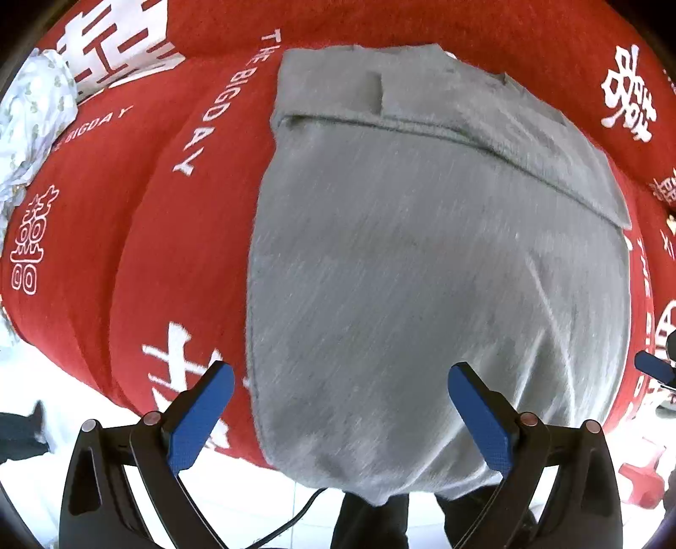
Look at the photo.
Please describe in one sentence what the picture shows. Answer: A gripper with two blue-padded fingers is held above a grey cloth, folded over at the top, that lies on a red surface printed with white characters and lettering, with a white tiled floor below.
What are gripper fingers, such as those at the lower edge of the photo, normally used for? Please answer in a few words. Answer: Grasping and holding objects.
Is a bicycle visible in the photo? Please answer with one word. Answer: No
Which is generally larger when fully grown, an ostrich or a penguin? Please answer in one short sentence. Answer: A fully grown ostrich is generally larger than a penguin.
Depth of the red printed cover near (x=127, y=236) from the viewer (cm)? Leave out the unit. Answer: 21.0
